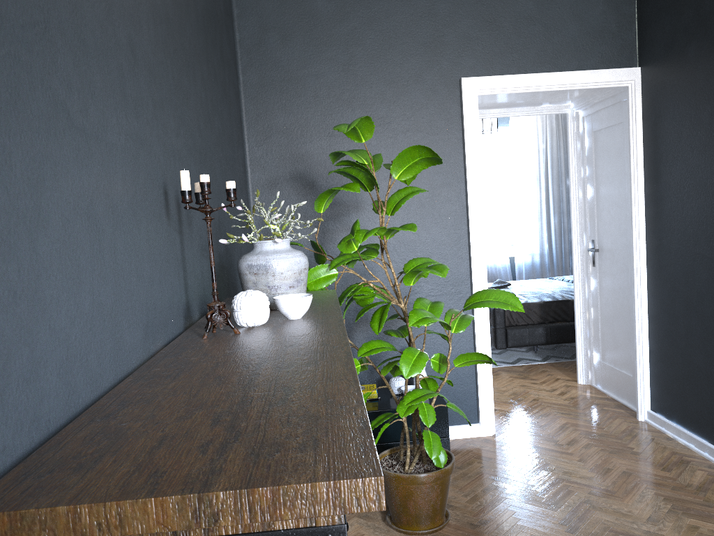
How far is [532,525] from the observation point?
112 inches

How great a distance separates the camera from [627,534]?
8.87 feet

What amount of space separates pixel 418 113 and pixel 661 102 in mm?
1439

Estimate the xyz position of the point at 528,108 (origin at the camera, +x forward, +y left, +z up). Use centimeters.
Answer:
(479, -133, 131)

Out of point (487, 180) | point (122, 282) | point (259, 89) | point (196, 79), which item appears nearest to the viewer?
point (122, 282)

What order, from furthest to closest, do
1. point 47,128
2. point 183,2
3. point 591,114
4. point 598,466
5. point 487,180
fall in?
point 487,180, point 591,114, point 598,466, point 183,2, point 47,128

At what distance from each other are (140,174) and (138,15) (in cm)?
44

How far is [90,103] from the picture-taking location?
1.20m

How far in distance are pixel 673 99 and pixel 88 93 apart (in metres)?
3.38

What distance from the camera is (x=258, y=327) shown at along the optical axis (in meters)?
1.73

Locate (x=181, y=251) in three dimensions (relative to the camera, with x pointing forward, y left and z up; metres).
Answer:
(1.88, 0.53, 0.08)

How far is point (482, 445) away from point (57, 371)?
328 centimetres

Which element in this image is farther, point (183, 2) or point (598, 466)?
point (598, 466)

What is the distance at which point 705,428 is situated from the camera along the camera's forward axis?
348 centimetres

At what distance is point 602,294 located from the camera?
470 centimetres

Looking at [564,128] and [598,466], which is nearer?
[598,466]

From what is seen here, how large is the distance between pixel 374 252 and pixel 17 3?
2.11 metres

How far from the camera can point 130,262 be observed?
137 cm

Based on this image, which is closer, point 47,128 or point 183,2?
point 47,128

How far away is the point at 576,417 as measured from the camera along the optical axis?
14.0ft

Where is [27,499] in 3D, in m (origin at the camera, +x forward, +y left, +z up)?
(0.67, 0.36, -0.24)

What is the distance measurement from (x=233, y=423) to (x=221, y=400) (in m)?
0.14

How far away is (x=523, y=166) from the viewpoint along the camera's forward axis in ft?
27.9
